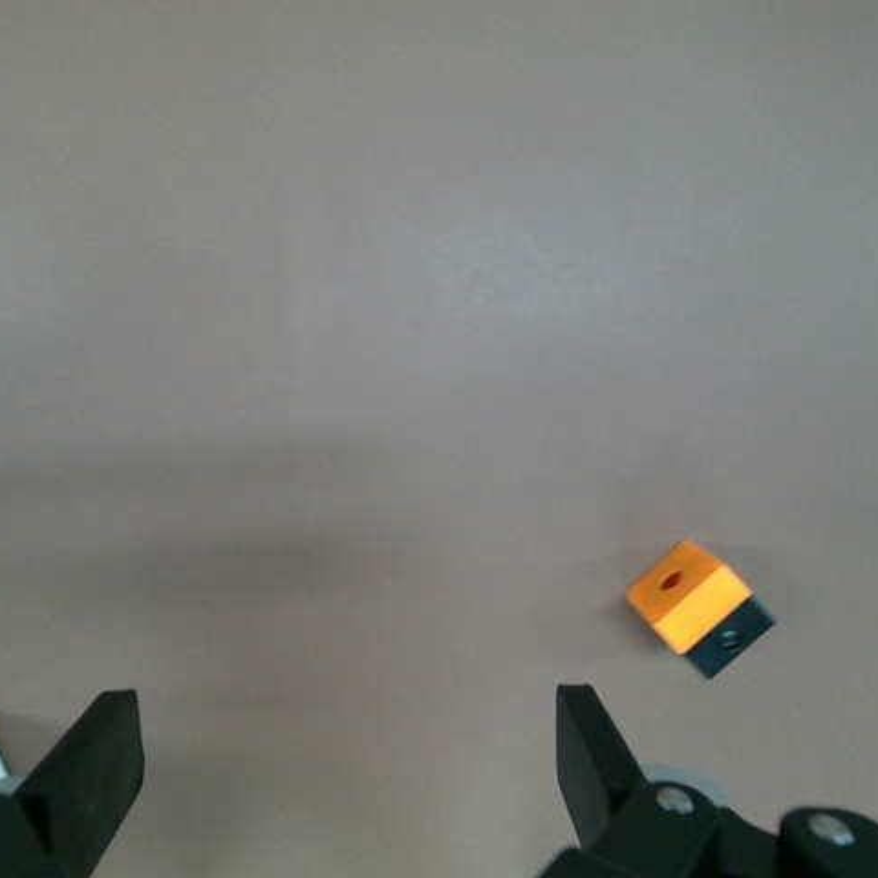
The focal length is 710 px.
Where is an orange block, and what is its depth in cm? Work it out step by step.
Location: (690, 593)
Opposite edges: (653, 626), (723, 562)
Apparent span = sqrt((723 - 653)^2 + (626 - 562)^2) = 95 px
True span: about 7.3 cm
Depth = focal length * true span / apparent span = 710 * 7.3 / 95 = 54.6 cm
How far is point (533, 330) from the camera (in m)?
0.585
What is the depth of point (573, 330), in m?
0.584
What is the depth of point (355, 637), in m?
0.625
